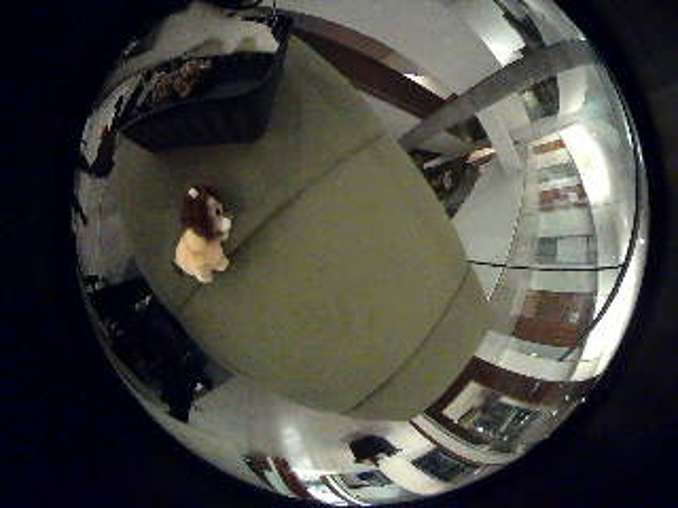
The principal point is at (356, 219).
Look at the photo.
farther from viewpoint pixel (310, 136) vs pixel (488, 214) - pixel (488, 214)
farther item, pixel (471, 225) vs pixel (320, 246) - pixel (471, 225)
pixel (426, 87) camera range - 3514 mm
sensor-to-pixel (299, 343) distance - 276 mm
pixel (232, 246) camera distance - 250 mm
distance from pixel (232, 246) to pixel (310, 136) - 284 mm
